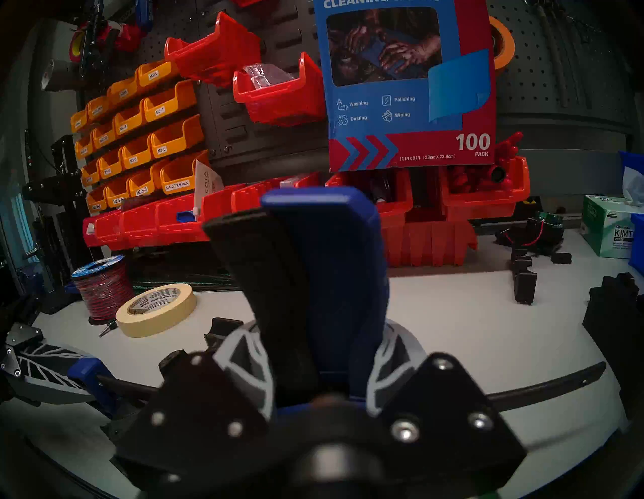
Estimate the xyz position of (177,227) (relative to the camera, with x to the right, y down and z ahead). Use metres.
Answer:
(-0.227, -0.032, 0.383)

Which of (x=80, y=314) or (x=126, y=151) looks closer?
(x=80, y=314)

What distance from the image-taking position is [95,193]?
1.839ft

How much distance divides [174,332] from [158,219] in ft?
0.648

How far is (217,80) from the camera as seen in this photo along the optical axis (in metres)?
0.388

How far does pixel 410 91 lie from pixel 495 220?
0.398 meters

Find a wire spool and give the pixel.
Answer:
[101, 289]

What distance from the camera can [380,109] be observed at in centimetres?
24.0

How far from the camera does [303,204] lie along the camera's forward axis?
0.064m

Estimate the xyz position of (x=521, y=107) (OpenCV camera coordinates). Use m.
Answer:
(0.359, -0.247, 0.355)

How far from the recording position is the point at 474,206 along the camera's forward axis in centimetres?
27.4

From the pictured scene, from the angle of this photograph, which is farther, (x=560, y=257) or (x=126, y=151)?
(x=126, y=151)

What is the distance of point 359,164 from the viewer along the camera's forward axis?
0.880ft

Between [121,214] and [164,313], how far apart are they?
0.250 metres

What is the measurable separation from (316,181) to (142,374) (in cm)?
36.4

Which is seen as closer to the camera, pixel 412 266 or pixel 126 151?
pixel 412 266

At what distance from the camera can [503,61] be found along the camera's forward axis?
29.4cm

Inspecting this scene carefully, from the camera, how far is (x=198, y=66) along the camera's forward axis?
0.327 meters
